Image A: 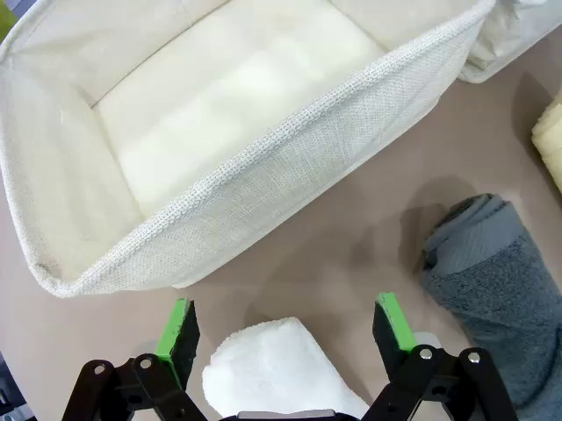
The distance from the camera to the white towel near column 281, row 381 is 16.7 centimetres.
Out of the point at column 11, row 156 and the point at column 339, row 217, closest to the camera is the point at column 11, row 156.
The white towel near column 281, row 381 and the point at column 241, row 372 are 2.4 centimetres apart.
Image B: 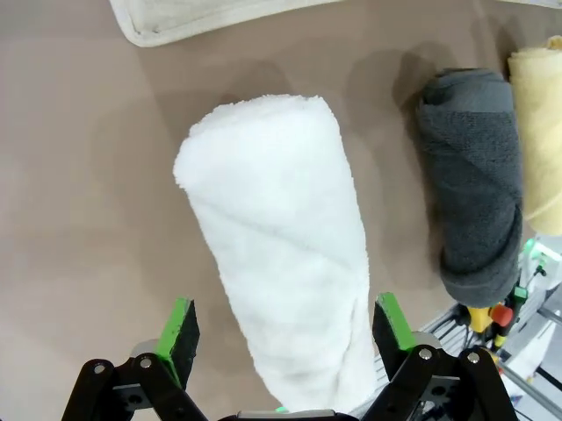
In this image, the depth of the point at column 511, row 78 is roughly 24.7 centimetres.
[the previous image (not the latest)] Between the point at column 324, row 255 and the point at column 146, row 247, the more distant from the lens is the point at column 324, row 255.
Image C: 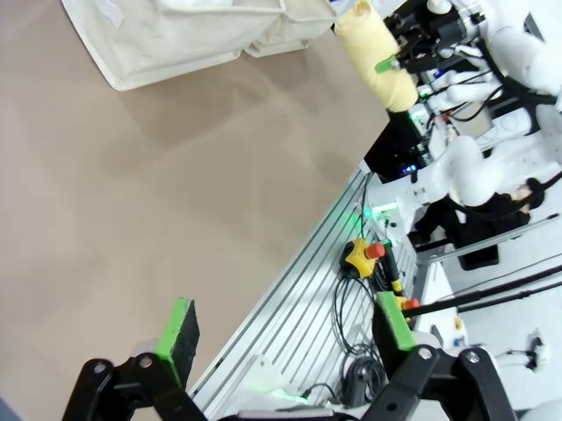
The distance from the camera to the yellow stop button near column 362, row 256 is 78.6 centimetres.
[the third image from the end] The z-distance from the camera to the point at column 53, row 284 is 11.7 centimetres.
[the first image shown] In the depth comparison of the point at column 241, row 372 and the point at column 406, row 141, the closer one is the point at column 241, row 372.
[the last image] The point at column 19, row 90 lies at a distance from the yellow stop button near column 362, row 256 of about 77.3 centimetres.
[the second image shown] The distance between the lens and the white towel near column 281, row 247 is 14.9 centimetres.
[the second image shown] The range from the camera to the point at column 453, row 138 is 18.7 centimetres.
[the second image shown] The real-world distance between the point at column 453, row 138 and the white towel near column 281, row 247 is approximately 13.8 centimetres.
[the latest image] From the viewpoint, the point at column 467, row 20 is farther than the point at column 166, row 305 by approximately 7.0 centimetres.
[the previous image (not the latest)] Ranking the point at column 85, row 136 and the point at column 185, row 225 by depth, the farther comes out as the point at column 185, row 225.
